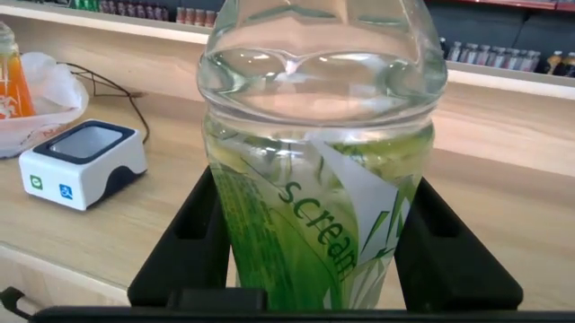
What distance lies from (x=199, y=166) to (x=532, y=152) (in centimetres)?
60.0

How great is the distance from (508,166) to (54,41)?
1116 millimetres

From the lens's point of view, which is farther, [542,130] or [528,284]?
[542,130]

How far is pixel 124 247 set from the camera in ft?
1.017

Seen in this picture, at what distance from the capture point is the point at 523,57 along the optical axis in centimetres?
153.4

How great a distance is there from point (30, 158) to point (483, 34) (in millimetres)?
2083

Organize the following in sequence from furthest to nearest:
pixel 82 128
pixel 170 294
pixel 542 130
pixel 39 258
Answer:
pixel 542 130, pixel 82 128, pixel 39 258, pixel 170 294

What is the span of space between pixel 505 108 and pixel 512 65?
1377mm

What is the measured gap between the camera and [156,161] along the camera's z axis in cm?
46.5

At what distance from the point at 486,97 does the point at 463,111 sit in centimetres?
4.2

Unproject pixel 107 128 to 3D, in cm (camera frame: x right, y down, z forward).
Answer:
(-24.8, -4.5, 40.5)

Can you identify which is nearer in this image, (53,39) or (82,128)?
(82,128)

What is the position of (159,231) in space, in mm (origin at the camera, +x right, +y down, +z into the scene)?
(-145, 80, 336)

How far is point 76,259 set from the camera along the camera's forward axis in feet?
0.957

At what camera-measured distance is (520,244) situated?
37.2 cm

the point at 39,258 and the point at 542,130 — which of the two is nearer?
the point at 39,258

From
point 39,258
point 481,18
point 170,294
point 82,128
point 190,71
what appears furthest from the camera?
point 481,18

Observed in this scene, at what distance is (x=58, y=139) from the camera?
37.2cm

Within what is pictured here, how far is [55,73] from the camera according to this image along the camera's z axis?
1.630ft

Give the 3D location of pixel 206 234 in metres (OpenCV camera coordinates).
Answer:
(-0.023, 0.021, 0.084)

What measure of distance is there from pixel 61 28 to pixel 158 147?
54.3 centimetres

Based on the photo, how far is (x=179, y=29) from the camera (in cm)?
59.5

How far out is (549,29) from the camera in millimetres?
1565
